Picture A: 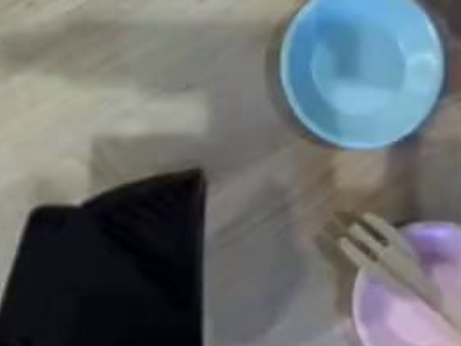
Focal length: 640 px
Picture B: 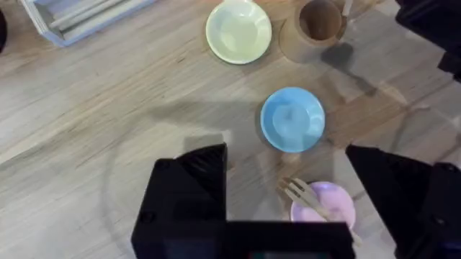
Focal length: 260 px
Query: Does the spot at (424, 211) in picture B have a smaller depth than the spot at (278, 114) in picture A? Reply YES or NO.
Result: YES
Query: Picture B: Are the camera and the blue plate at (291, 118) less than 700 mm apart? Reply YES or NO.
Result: YES
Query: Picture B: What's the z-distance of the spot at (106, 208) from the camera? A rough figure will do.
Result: ~315 mm
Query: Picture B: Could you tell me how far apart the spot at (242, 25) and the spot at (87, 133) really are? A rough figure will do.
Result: ~232 mm
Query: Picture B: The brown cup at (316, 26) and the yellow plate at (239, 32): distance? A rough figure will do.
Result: ~91 mm
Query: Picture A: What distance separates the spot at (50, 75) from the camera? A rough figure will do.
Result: ~304 mm
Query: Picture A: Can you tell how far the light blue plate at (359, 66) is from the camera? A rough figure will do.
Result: ~315 mm
